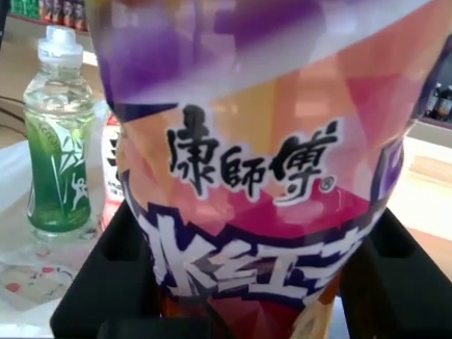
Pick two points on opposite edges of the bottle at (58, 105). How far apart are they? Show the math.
Physical size ≈ 21.9 cm
Opposite edges: (57, 27), (62, 237)
Size in the image = √((62 − 57)² + (237 − 27)²) = 210 px
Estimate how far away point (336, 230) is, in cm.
6.8
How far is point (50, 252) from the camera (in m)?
0.36
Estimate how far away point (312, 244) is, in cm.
6.8
